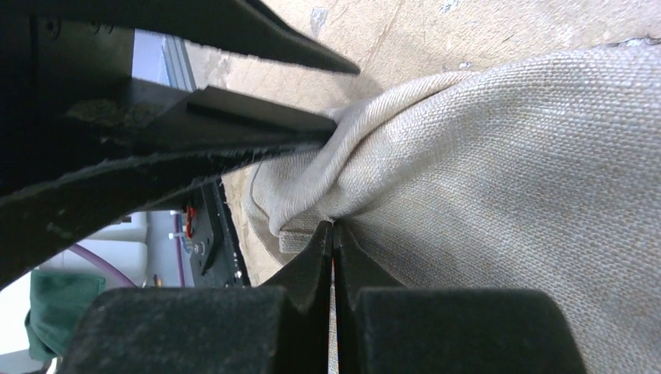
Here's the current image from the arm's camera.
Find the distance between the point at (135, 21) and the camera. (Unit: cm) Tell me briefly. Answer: The camera depth at the point at (135, 21) is 6.4 centimeters.
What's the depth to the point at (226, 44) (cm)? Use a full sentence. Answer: By my estimate, the point at (226, 44) is 8.1 centimeters from the camera.
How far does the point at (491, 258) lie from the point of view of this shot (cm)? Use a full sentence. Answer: By my estimate, the point at (491, 258) is 9.6 centimeters from the camera.
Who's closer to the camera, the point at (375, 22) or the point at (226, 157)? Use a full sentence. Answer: Between the point at (375, 22) and the point at (226, 157), the one closer to the camera is the point at (226, 157).
